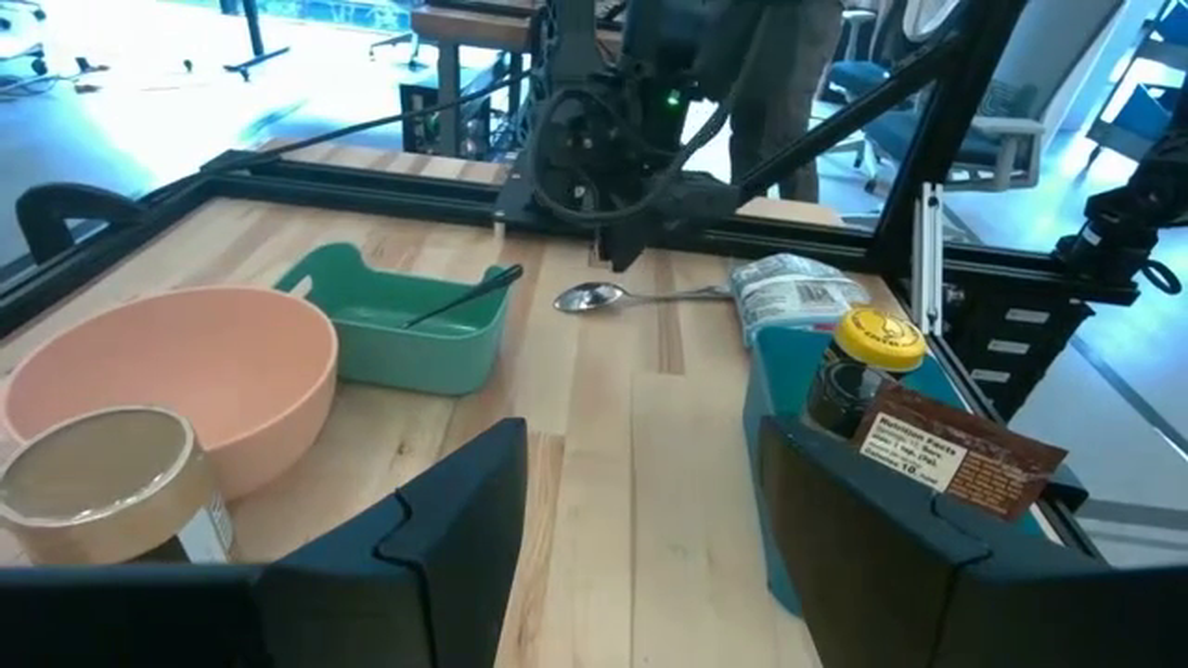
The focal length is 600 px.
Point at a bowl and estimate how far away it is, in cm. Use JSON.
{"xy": [216, 353], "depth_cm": 37.5}
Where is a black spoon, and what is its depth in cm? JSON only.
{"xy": [513, 271], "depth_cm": 44.4}
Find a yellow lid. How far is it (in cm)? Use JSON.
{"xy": [877, 336], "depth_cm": 33.9}
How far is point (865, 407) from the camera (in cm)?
29.5
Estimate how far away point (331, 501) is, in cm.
34.3
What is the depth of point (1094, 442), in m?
1.749
